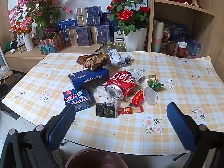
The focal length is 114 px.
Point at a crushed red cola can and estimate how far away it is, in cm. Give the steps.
Pixel: (121, 86)
Edges: (109, 94), (131, 75)
Size in the image = √((131 − 109)² + (94 − 75)²) = 29 px
Physical size ≈ 10.1 cm
Distance from the camera = focal length × physical size / size in the image = 114 × 10.1 / 29 = 39.7 cm
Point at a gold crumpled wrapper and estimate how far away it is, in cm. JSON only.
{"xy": [92, 61], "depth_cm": 42.2}
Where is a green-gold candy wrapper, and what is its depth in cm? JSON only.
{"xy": [153, 82], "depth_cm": 44.1}
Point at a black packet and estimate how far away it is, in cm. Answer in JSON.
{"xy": [106, 110], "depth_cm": 33.5}
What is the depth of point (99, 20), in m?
0.82
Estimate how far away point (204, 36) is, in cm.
62.5
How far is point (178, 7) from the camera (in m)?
0.75
